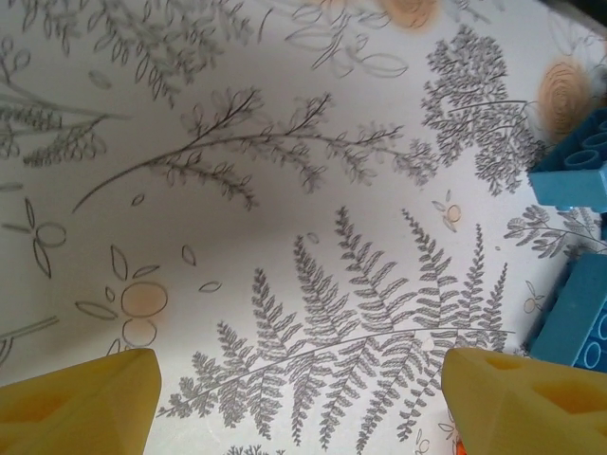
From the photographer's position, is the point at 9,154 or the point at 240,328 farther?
the point at 240,328

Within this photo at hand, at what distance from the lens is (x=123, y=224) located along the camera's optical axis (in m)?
0.106

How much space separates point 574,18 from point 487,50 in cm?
6.4

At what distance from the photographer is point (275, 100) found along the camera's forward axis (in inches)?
4.79

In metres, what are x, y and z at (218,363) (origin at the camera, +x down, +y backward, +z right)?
(0.045, -0.121, -0.029)

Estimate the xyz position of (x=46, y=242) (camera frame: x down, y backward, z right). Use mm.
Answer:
(4, -98, -70)

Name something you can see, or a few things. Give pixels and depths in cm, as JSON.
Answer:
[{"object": "floral tabletop", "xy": [285, 142], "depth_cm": 12.5}]

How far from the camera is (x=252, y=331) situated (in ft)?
0.412

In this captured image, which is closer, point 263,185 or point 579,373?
point 579,373

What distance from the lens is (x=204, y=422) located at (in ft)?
0.397

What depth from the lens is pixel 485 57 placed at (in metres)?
0.160

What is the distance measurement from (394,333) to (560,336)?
91 mm

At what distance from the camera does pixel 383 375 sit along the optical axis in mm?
151

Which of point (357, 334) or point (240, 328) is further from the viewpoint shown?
point (357, 334)

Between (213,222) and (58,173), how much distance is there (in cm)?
4.4

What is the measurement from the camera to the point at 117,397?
7.5cm

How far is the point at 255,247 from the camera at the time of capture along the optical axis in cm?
12.3

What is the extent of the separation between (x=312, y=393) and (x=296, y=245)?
0.057 m
